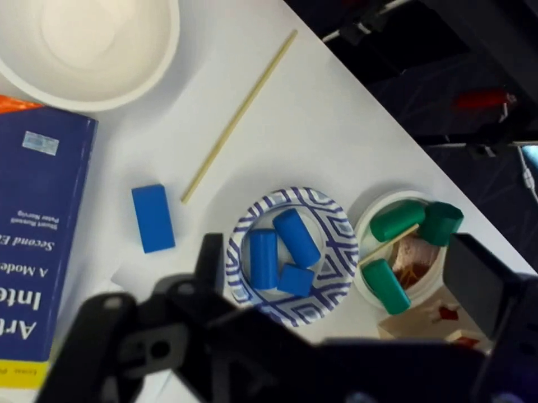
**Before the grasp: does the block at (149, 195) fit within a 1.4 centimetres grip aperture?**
no

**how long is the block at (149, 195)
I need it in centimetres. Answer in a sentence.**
The object referred to as the block at (149, 195) is roughly 6.4 centimetres long.

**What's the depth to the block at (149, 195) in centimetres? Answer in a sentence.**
From the look of it, the block at (149, 195) is 39.7 centimetres from the camera.

